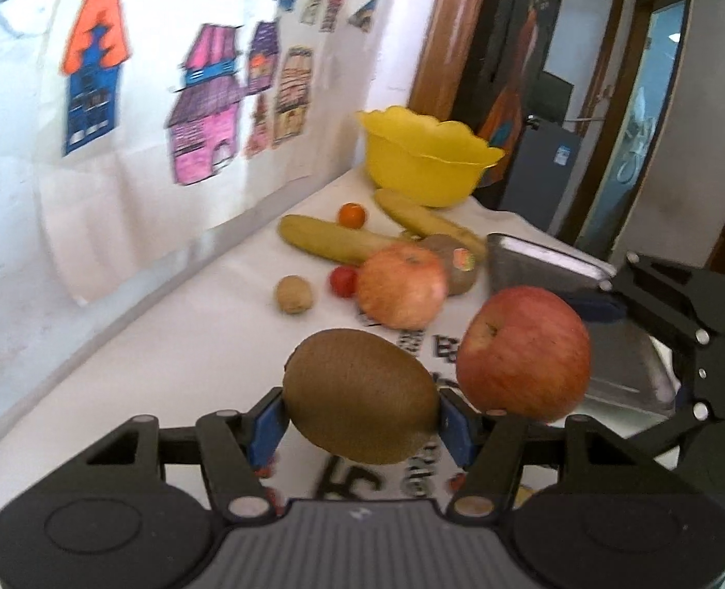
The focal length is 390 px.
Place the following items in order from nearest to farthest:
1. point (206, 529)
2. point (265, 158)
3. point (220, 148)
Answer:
point (206, 529) → point (220, 148) → point (265, 158)

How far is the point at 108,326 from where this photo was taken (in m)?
0.196

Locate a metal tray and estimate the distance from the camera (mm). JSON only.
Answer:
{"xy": [555, 275], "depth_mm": 440}

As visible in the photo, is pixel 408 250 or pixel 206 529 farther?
pixel 408 250

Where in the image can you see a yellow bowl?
[426, 156]

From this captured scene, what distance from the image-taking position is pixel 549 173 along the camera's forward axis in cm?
173.9

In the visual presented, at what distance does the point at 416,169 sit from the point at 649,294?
0.353 metres

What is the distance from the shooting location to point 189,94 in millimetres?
193

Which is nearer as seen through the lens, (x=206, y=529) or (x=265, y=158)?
(x=206, y=529)

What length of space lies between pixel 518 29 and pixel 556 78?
1.412 metres

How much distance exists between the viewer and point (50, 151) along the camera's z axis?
0.386 ft

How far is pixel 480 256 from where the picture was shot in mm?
384

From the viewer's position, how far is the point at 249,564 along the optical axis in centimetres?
4.2

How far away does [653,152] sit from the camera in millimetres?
1237

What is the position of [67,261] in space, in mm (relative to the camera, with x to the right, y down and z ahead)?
(-139, -16, 142)

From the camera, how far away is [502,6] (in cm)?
64.8

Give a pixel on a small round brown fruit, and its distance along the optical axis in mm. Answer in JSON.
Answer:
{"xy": [295, 294], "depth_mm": 253}

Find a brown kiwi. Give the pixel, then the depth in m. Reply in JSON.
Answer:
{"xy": [361, 389], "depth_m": 0.124}

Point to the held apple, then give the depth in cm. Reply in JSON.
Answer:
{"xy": [526, 353], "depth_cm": 14.9}

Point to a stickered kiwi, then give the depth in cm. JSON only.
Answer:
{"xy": [457, 265], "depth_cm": 31.5}

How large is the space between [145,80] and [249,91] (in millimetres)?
105

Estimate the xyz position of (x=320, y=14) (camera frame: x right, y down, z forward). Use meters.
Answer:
(-0.041, -0.278, 0.304)

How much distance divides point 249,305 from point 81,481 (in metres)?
0.212
